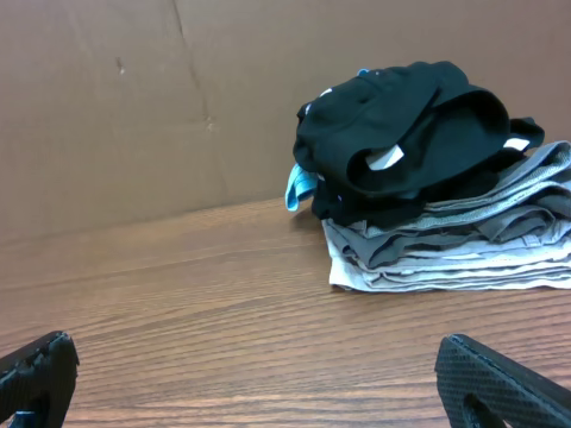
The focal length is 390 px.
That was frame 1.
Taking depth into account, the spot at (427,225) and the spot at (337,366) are 15.5 cm apart.
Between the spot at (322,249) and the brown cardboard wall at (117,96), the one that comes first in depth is the spot at (322,249).
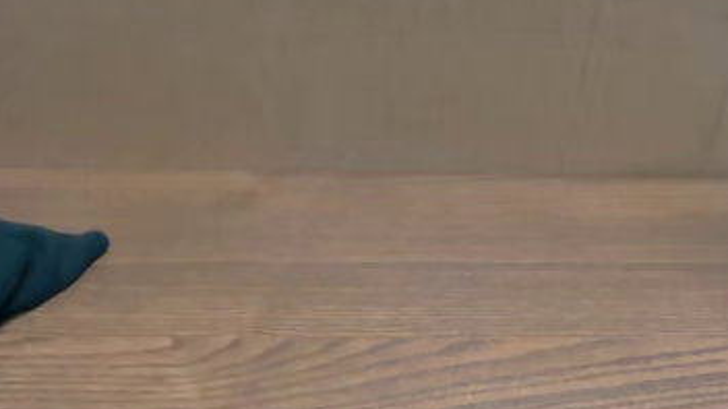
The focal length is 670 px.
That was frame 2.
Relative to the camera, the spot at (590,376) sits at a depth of 37.9 cm.
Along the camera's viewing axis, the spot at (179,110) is 59.3 cm out.
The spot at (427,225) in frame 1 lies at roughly 37.1 cm from the camera.
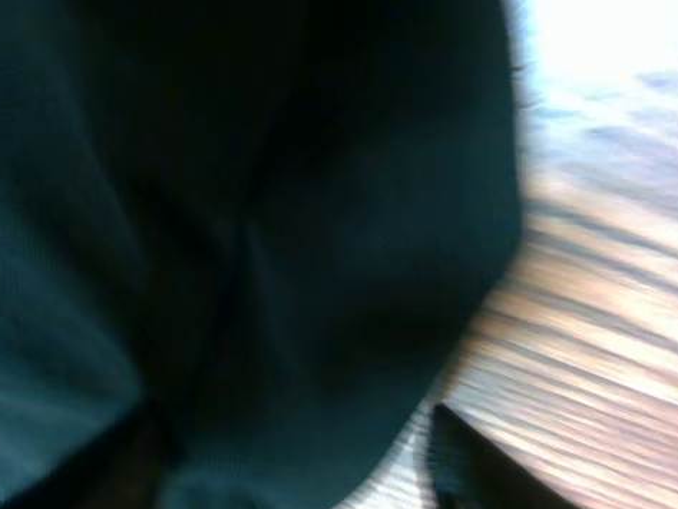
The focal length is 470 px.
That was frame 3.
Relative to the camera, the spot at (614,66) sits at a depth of 6.8 cm.
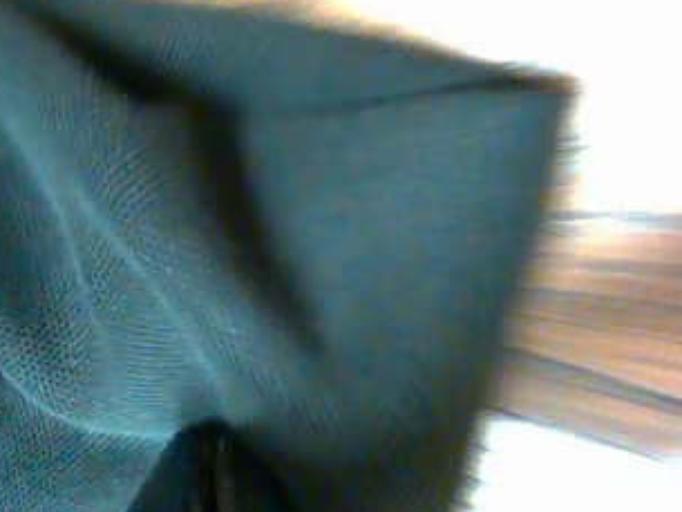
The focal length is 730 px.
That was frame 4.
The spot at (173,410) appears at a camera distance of 10.5 cm.
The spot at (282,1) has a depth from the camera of 8.5 cm.
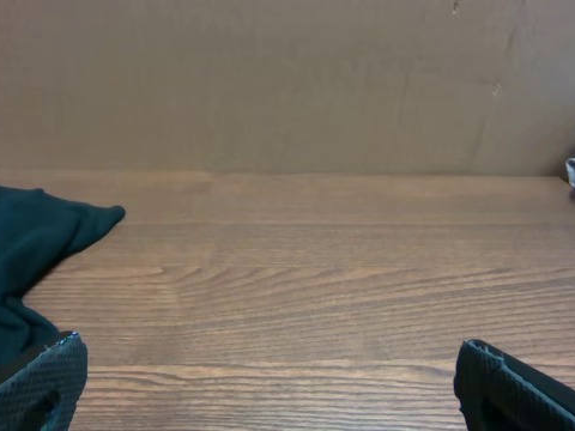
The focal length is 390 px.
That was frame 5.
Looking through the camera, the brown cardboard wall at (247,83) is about 54.9 cm away.
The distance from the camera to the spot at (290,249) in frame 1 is 49.2 cm.
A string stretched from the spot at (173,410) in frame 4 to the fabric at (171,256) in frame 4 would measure 2.4 cm.
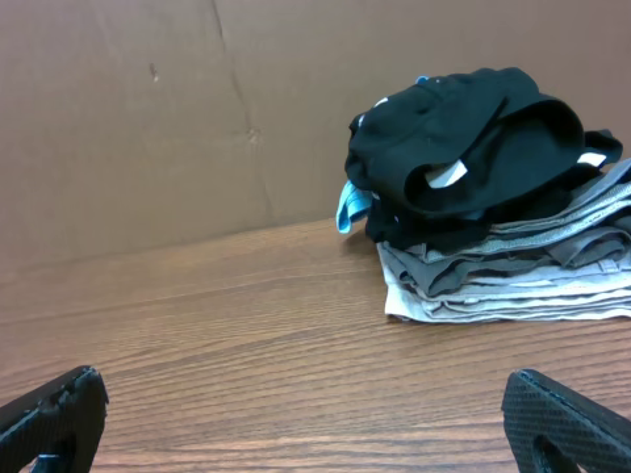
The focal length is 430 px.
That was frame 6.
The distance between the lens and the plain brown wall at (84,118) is 57.4 cm.
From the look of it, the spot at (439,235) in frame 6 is 38.4 cm from the camera.
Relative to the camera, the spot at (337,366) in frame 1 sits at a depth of 31.8 cm.
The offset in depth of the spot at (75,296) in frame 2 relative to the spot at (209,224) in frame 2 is -9.6 cm.
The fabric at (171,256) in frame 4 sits 9.7 cm from the camera.
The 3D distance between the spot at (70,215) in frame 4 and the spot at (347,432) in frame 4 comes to 5.0 cm.
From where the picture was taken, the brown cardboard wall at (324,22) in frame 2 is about 56.3 cm away.
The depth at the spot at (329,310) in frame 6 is 43.6 cm.
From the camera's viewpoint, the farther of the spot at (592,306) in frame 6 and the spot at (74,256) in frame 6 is the spot at (74,256) in frame 6.
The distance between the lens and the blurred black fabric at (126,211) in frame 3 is 8.2 cm.
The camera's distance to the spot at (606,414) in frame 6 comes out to 7.0 cm.
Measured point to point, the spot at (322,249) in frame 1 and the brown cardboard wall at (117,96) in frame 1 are 37.6 cm apart.
